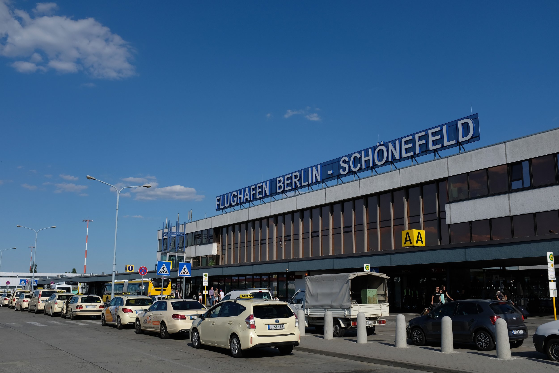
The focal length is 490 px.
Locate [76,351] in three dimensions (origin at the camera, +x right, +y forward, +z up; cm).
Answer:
(-588, 1412, -477)

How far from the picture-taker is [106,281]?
7244 centimetres

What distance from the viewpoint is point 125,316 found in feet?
71.8

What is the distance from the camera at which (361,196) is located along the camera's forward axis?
36906mm

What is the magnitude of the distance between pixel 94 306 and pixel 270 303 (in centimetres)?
1970

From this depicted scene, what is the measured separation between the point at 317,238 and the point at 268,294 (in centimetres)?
1703

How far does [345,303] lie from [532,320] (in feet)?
39.6

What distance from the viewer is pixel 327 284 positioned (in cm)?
1998

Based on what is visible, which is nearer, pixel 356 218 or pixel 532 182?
pixel 532 182

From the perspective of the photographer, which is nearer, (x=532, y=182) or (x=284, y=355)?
(x=284, y=355)

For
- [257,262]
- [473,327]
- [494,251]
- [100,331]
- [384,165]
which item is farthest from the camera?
[257,262]

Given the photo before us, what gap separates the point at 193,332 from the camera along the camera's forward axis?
606 inches

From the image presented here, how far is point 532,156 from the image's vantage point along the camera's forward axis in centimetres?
2664

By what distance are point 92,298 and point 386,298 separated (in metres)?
18.7

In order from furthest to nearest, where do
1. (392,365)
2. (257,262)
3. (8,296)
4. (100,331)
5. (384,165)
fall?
(8,296) > (257,262) > (384,165) > (100,331) > (392,365)

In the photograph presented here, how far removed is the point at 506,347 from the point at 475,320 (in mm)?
2319

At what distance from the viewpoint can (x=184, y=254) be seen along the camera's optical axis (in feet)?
151

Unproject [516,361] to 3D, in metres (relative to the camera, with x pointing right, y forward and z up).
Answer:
(5.67, 11.66, -4.18)

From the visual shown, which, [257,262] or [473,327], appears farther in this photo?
[257,262]

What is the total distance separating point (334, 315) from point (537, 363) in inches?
337

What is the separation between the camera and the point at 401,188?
34.2 meters

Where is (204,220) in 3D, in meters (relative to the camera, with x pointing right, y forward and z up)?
(-8.62, 56.19, -3.92)

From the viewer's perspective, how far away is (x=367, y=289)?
20.6 m
